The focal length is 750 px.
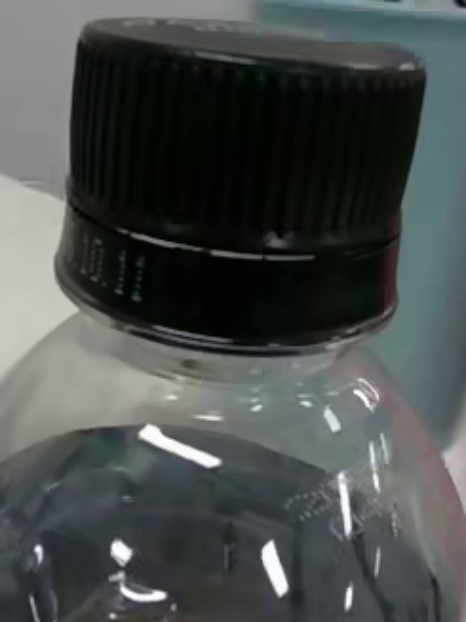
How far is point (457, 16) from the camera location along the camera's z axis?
30.5cm

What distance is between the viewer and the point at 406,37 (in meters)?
0.311

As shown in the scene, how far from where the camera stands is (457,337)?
38.0cm

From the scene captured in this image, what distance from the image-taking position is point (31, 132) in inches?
60.81

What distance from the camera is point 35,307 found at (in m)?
0.543

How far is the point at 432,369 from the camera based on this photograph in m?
0.383

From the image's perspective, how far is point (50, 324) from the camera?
1.701ft

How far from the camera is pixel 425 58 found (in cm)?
31.3

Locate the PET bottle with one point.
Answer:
(200, 537)
